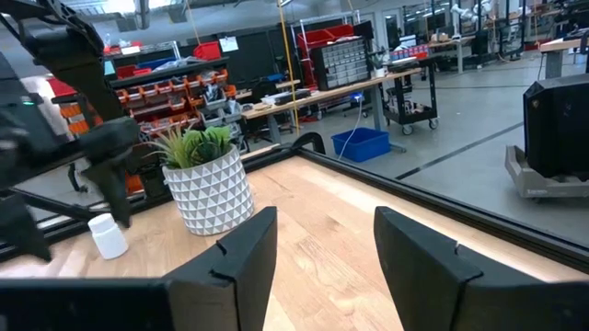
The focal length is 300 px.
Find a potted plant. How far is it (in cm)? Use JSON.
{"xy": [203, 166], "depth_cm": 46.0}
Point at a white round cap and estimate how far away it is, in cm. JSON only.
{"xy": [101, 223], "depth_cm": 49.1}
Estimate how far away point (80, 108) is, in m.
2.17
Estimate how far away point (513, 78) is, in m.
4.38
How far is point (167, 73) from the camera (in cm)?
200.8
